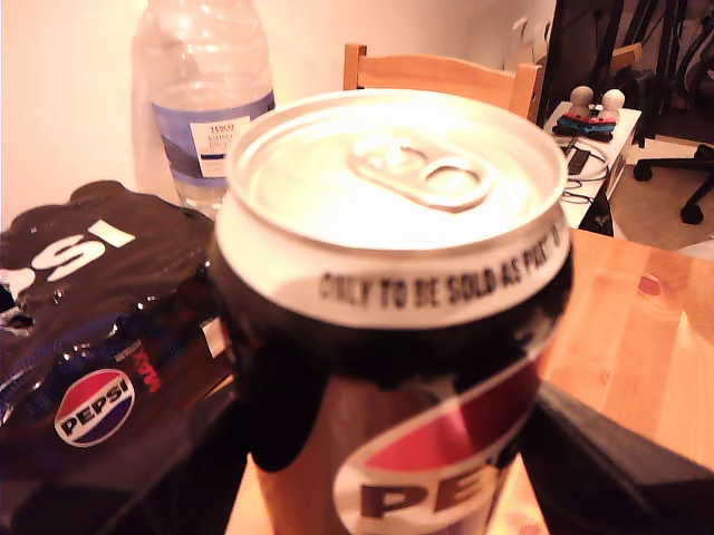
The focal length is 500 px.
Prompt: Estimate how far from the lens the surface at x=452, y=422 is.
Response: ~0.074 m

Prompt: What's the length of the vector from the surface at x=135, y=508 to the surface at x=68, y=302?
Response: ~0.378 m

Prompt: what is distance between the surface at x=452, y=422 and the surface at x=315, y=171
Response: ~0.044 m

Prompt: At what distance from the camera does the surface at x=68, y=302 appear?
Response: ~0.400 m

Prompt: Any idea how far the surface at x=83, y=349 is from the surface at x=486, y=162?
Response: ~0.364 m

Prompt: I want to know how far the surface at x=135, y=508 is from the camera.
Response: ~0.078 m

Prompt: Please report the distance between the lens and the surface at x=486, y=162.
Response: ~0.083 m

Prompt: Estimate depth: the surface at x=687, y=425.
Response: ~0.427 m

